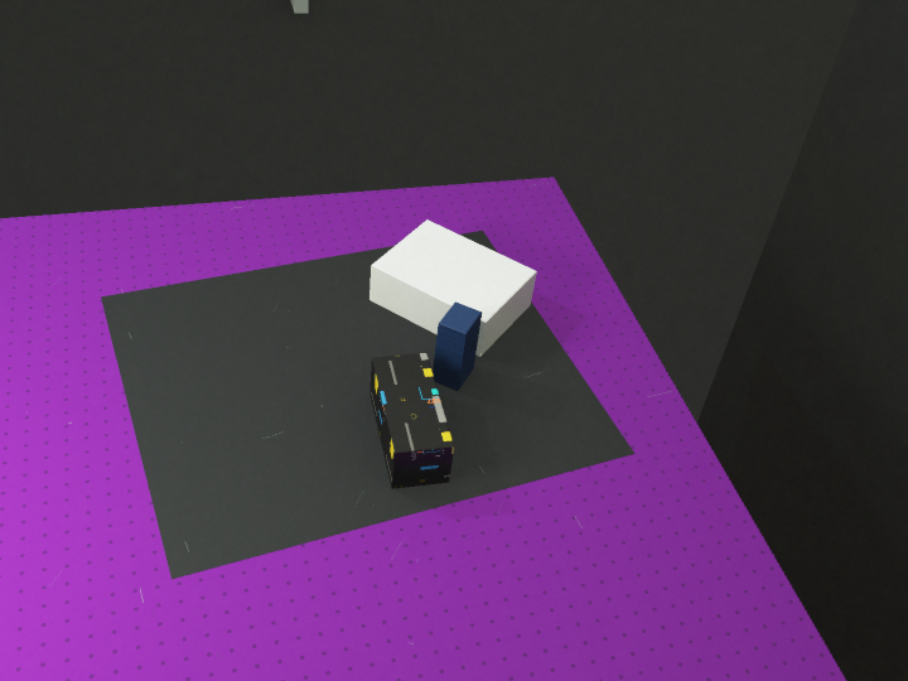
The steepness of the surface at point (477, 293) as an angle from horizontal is 0 degrees.
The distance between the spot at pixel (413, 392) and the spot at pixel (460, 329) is 2.6 inches.
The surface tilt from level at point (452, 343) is 90 degrees.
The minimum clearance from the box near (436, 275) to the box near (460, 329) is 0.6 inches.
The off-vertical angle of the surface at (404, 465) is 0 degrees.
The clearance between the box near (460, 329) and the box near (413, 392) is 0.5 inches.
